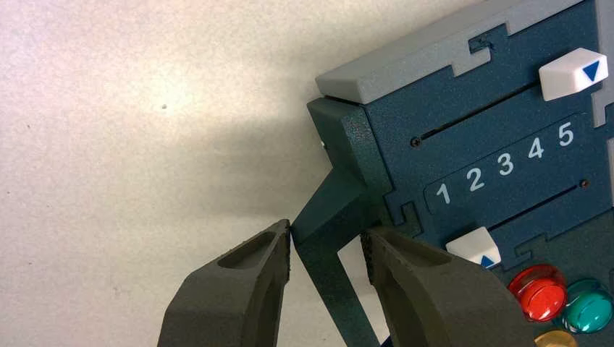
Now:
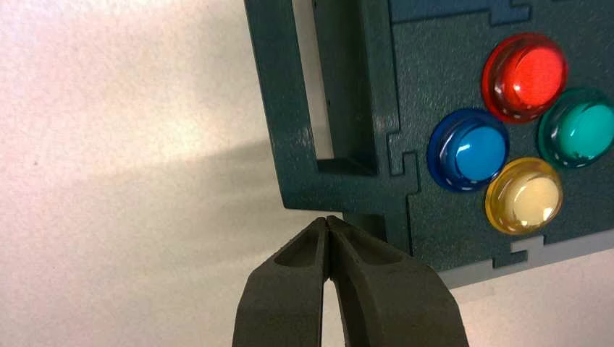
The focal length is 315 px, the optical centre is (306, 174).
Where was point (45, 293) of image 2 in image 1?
[132, 251]
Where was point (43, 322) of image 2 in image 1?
[124, 277]
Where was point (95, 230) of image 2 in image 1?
[193, 201]
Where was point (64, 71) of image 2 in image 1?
[206, 45]
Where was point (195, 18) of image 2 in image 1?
[340, 21]
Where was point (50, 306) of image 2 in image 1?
[133, 264]
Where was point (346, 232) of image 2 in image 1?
on the gripper
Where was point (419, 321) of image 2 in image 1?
on the gripper
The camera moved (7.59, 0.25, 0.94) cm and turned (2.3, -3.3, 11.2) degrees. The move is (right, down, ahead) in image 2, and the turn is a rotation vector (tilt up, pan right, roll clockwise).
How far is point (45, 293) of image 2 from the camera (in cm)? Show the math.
Same point in image 1: (132, 251)
Lens distortion: small
Without the rotation = (132, 251) rotated by (-2.3, 3.3, -11.2) degrees = (172, 292)
Disparity in x = 172 − 45 = 127 px
Pixels from centre = 172 − 306 = -134 px
Depth = (focal length × move right − pixels from centre × move ahead) ÷ disparity = (315 × 7.59 − (-134) × 0.94) ÷ 127 = (2390.85 − (-125.96)) ÷ 127 = 2516.81 ÷ 127 = 19.8 cm
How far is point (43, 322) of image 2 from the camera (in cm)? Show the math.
Same point in image 1: (124, 277)
Lens distortion: small
Without the rotation = (124, 277) rotated by (-2.3, 3.3, -11.2) degrees = (169, 319)
Disparity in x = 169 − 43 = 126 px
Pixels from centre = 169 − 306 = -137 px
Depth = (focal length × move right − pixels from centre × move ahead) ÷ disparity = (315 × 7.59 − (-137) × 0.94) ÷ 126 = (2390.85 − (-128.78)) ÷ 126 = 2519.63 ÷ 126 = 20.0 cm
